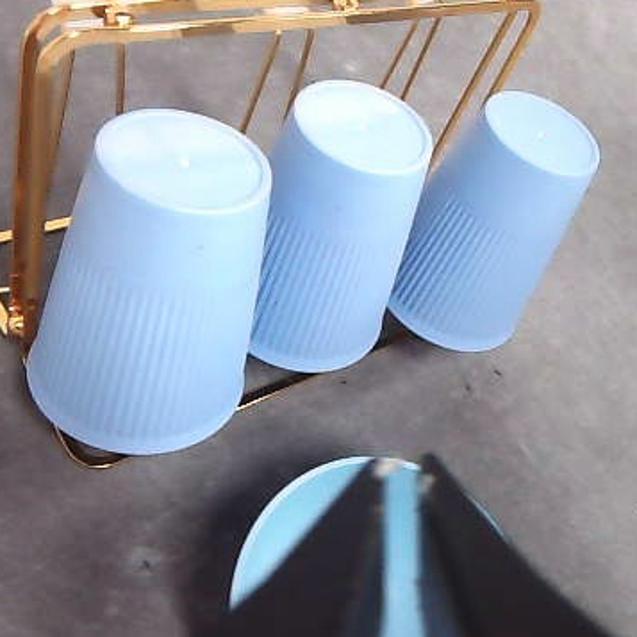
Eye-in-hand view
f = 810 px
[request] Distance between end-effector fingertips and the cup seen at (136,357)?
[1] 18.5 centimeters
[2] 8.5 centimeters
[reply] 1
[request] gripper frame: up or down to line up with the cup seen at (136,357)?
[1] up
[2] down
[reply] 2
